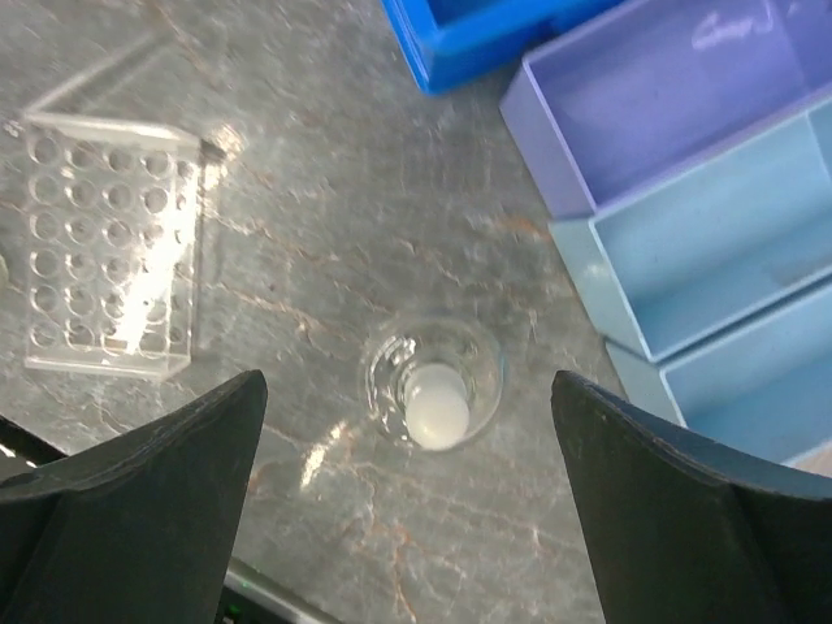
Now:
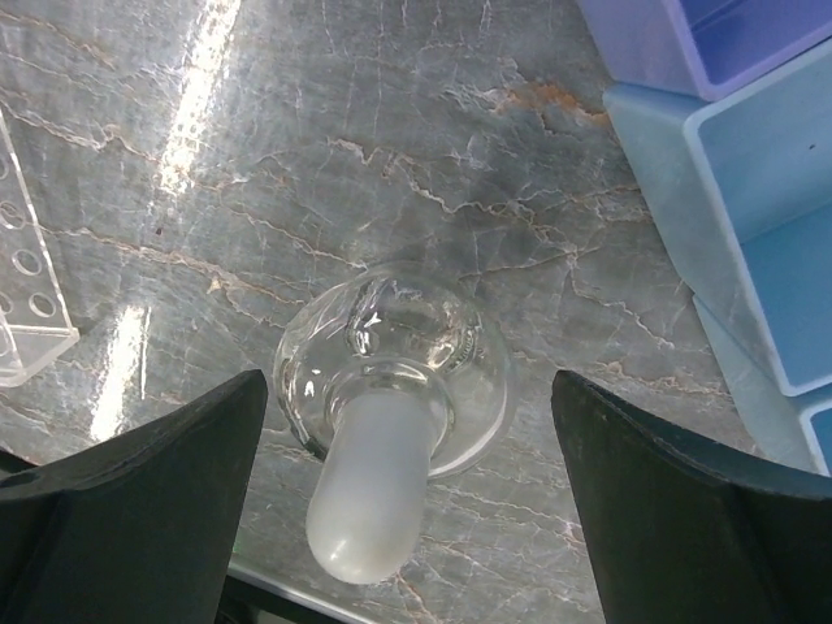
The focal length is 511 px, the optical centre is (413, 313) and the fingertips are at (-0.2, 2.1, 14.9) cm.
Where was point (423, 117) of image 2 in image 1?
[450, 230]
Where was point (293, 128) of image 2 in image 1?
[373, 231]
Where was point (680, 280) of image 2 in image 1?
[597, 334]
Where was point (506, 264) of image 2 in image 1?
[494, 321]
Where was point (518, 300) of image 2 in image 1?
[500, 345]
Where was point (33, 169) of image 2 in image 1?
[199, 243]
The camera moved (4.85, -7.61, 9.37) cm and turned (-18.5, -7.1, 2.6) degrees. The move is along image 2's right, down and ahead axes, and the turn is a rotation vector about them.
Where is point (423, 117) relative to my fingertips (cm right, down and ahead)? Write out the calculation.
Same point in image 1: (450, 230)
Lens distortion: small
With the camera's turn undone = (450, 230) rotated by (18.5, 7.1, -2.6) degrees = (515, 37)
Disparity in x = 515 - 423 = 92 px
Pixels from centre = 515 - 413 = 102 px
Depth = (focal length * move right - pixels from centre * move ahead) / disparity = (511 * 4.85 - 102 * 9.37) / 92 = (2478.35 - 955.74) / 92 = 1522.61 / 92 = 16.6 cm
Right of the camera = (x - centre x) * depth / focal length = (423 - 413) * 16.6 / 511 = 0.3 cm
Down from the camera = (y - centre y) * depth / focal length = (117 - 313) * 16.6 / 511 = -6.4 cm
Offset = (right, down, depth) - fingertips = (0.3, -6.4, 16.6) - (-0.2, 2.1, 14.9) = (0.5, -8.5, 1.7) cm
Would the fingertips close on that exact spot? no
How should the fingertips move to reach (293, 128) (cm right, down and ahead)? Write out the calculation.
Same point in image 1: (373, 231)
Lens distortion: small
With the camera's turn undone = (373, 231) rotated by (18.5, 7.1, -2.6) degrees = (428, 47)
Disparity in x = 428 - 293 = 135 px
Pixels from centre = 428 - 413 = 15 px
Depth = (focal length * move right - pixels from centre * move ahead) / disparity = (511 * 4.85 - 15 * 9.37) / 135 = (2478.35 - 140.55) / 135 = 2337.8 / 135 = 17.3 cm
Right of the camera = (x - centre x) * depth / focal length = (293 - 413) * 17.3 / 511 = -4.1 cm
Down from the camera = (y - centre y) * depth / focal length = (128 - 313) * 17.3 / 511 = -6.3 cm
Offset = (right, down, depth) - fingertips = (-4.1, -6.3, 17.3) - (-0.2, 2.1, 14.9) = (-3.9, -8.4, 2.4) cm
Would the fingertips close on that exact spot? no
